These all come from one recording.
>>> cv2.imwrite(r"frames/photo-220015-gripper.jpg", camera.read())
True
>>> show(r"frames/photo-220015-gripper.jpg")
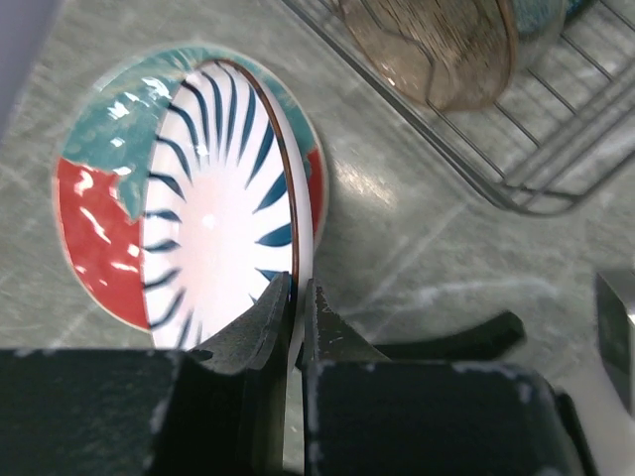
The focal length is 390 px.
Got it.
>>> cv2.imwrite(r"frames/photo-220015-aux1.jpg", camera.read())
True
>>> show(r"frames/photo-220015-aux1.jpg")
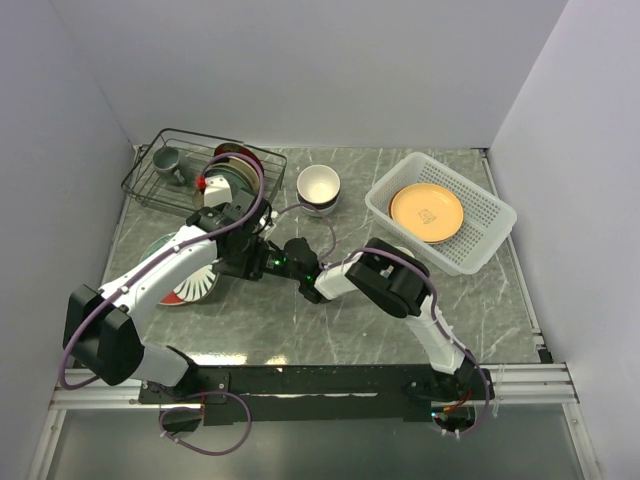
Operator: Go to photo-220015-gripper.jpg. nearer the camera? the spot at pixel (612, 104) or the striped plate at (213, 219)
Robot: The striped plate at (213, 219).
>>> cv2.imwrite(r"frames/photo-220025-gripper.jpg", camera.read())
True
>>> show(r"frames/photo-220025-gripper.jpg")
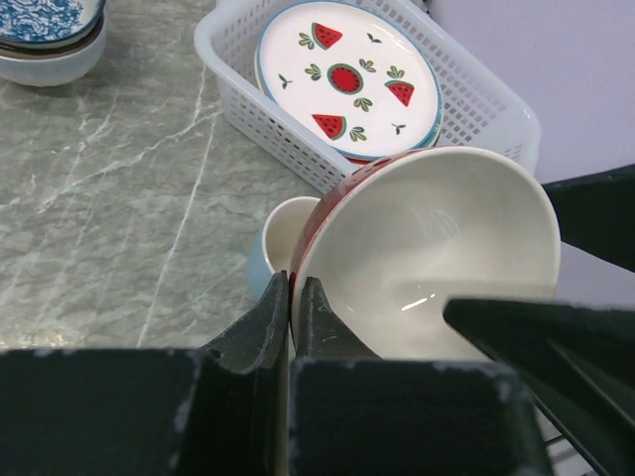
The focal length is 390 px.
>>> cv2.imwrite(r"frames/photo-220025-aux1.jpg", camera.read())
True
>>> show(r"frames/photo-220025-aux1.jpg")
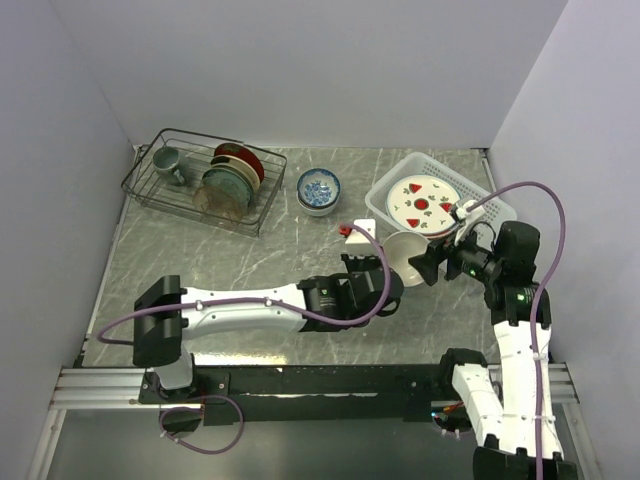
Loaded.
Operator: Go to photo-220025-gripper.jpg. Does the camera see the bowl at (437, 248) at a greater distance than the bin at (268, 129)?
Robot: No.
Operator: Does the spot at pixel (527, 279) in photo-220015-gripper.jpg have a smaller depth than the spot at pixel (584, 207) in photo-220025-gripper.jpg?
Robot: No.
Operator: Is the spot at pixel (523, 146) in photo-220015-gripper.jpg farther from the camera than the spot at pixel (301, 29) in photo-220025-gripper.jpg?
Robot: No.
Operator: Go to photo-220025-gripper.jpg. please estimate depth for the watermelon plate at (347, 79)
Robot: About 0.419 m.
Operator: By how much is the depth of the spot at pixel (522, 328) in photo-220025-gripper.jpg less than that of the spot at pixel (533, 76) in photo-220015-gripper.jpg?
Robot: 0.145 m.
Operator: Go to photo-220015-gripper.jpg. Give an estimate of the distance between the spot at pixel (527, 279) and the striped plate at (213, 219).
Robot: About 0.222 m.
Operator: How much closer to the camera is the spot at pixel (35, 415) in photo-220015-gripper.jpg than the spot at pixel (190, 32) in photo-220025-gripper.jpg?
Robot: 0.417 m.
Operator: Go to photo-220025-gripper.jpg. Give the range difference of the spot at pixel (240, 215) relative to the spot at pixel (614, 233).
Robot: About 0.215 m.
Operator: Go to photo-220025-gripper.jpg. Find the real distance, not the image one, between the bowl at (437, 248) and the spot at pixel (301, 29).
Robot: About 0.338 m.
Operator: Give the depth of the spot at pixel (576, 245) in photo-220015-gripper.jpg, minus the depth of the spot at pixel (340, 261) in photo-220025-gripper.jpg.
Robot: 0.094 m.
